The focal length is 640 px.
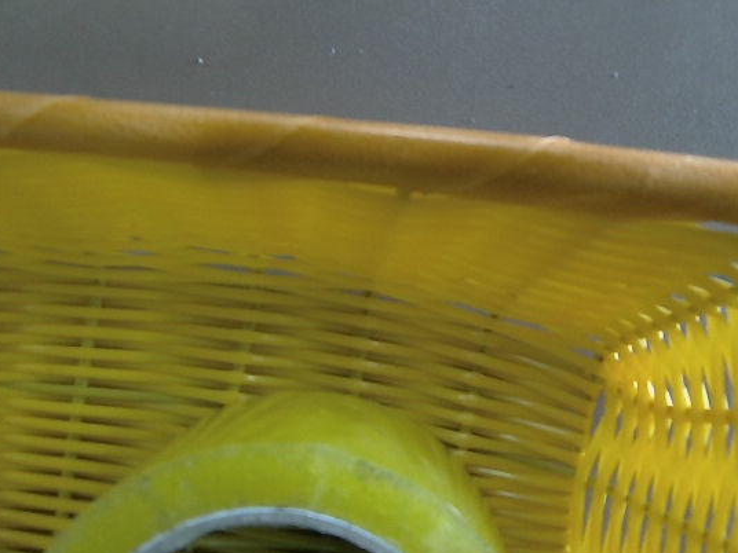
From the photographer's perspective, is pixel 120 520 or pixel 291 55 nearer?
pixel 120 520

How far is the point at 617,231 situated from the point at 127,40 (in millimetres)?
148

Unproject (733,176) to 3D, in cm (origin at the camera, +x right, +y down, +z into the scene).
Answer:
(6.4, -1.8, 11.0)

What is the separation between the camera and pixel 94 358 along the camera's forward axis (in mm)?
175

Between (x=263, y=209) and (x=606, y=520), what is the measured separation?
0.115 metres

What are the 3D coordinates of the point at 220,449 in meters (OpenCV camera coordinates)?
(-0.028, 0.033, 0.124)

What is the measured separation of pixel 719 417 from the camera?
0.447ft

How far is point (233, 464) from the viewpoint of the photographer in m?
0.121

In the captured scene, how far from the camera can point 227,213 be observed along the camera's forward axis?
140 mm

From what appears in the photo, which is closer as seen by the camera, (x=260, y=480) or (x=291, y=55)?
(x=260, y=480)

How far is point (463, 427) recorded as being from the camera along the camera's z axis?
170mm

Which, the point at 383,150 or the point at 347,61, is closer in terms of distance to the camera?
the point at 383,150

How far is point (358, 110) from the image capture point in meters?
0.182

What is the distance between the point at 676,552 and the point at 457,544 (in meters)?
0.058

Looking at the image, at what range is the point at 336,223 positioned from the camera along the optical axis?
13.8 cm

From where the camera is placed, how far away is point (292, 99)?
0.183 meters

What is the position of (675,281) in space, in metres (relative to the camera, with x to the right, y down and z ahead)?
(0.066, 0.001, 0.135)

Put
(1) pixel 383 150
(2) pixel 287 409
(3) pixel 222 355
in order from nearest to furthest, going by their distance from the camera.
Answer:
(1) pixel 383 150 → (2) pixel 287 409 → (3) pixel 222 355

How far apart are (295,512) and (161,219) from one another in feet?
0.239

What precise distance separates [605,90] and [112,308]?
0.150m

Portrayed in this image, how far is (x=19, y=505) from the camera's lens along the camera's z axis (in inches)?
7.04

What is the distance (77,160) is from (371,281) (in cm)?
7.6

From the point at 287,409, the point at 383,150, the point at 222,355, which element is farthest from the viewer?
the point at 222,355
